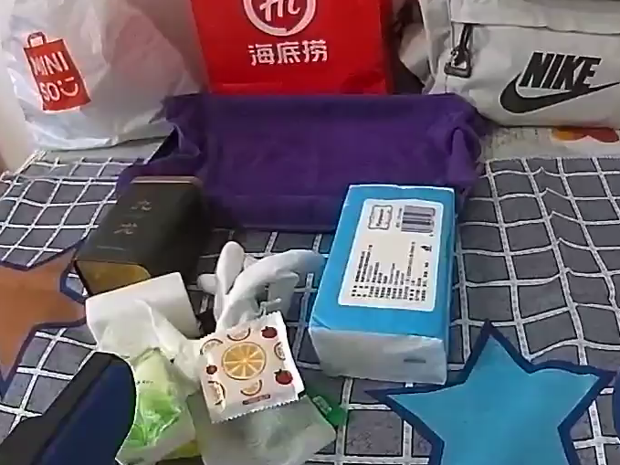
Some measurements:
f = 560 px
the blue tissue pack span across (inches) ... 3.6
depth order the blue tissue pack vs the brown star at 26,300 - farther ... brown star
distance the blue star at 502,423 to the blue tissue pack at 381,308 (inches) ... 4.4
